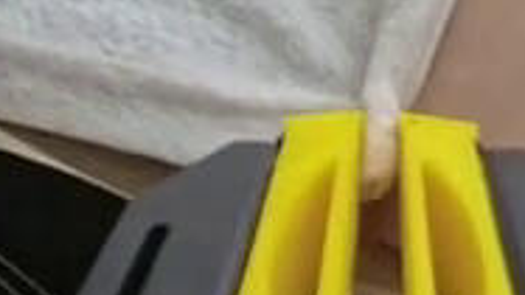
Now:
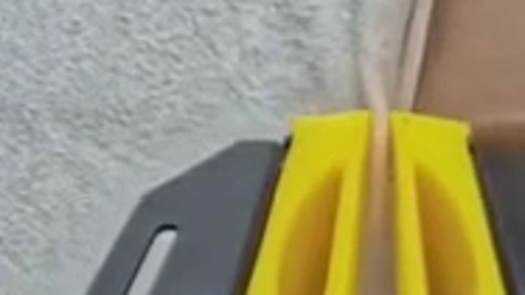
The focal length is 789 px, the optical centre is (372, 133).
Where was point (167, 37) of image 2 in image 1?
out of view
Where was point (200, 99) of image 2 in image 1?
out of view
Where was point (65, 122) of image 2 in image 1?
out of view
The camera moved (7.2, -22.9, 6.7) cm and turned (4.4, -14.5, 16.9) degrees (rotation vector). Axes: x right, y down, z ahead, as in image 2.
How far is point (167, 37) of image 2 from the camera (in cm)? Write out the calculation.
In image 1: out of view, so can't triangulate
Depth: about 26.8 cm
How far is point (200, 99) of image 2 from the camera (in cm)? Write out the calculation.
In image 1: out of view, so can't triangulate
Depth: about 25.0 cm
